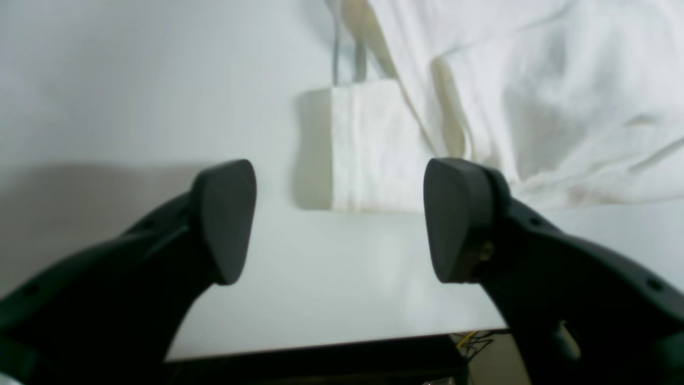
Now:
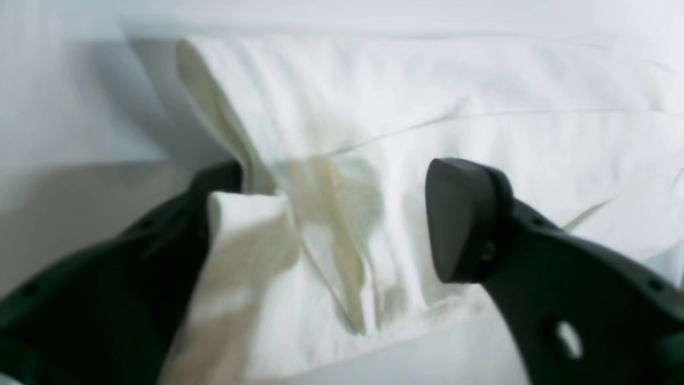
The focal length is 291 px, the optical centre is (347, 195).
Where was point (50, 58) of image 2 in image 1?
[281, 42]
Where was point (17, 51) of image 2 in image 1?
[268, 41]
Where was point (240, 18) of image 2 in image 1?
out of view
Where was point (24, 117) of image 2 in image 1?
[272, 74]
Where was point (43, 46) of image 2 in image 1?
[278, 36]
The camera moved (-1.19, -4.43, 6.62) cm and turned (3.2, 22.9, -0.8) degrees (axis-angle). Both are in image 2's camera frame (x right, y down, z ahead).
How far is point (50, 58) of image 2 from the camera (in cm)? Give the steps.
Same point in image 1: (281, 42)
Lens distortion: too large to triangulate
Depth by eye ≈ 9.5 cm
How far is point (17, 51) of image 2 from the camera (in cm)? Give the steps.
Same point in image 1: (268, 41)
Lens distortion: too large to triangulate
Depth by eye ≈ 9.2 cm
